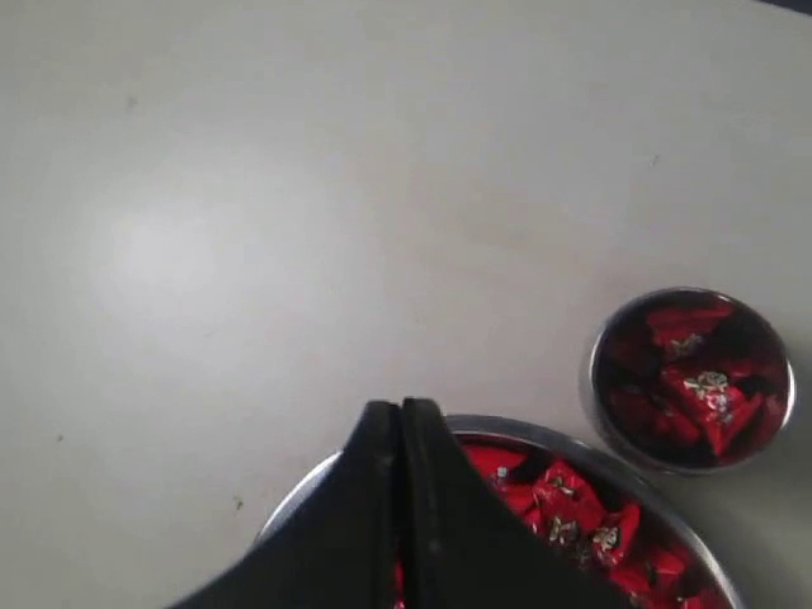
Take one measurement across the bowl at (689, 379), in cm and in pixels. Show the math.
True span ≈ 6.5 cm
Opposite edges: (688, 287), (688, 473)
Apparent span = 473 − 287 = 186 px
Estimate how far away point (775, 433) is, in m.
0.211
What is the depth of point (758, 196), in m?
0.302
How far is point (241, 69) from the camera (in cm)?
40.6
